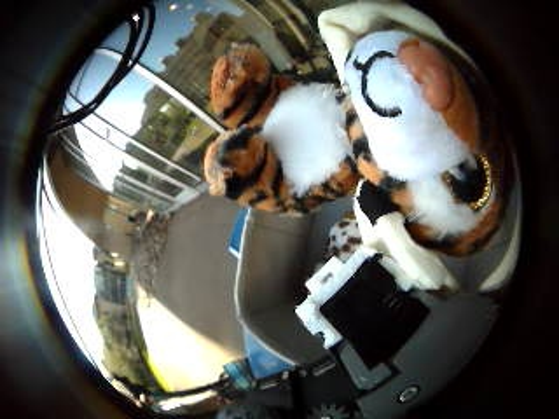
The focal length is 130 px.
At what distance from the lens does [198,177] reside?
2.080 m

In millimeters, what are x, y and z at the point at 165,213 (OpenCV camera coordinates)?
(-3481, 224, 3291)

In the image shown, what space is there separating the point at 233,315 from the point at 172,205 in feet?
10.272

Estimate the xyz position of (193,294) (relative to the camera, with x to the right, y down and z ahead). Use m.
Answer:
(-1.298, 1.338, 1.557)

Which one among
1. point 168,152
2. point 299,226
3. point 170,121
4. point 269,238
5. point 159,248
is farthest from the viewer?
point 159,248

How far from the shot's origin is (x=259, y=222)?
160mm

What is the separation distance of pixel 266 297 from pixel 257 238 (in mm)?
83

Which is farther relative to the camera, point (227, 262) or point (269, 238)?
point (227, 262)

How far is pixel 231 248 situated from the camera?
0.801m

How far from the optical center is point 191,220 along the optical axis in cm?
231.4

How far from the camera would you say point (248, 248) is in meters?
0.147

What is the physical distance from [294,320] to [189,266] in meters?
2.426

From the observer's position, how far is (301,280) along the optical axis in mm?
219

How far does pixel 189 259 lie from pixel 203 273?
0.566 metres

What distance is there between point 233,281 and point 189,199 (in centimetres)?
230.8

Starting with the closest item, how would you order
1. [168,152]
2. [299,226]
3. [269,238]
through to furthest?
[269,238] < [299,226] < [168,152]

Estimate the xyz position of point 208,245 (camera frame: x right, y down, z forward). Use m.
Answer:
(-0.984, 0.550, 1.709)

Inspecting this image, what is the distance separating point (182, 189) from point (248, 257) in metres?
3.035

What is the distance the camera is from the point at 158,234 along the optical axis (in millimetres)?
3204

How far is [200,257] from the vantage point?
1735 mm

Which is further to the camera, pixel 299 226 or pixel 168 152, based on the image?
pixel 168 152

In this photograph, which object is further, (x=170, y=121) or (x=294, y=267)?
(x=170, y=121)

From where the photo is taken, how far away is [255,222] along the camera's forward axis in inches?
6.19
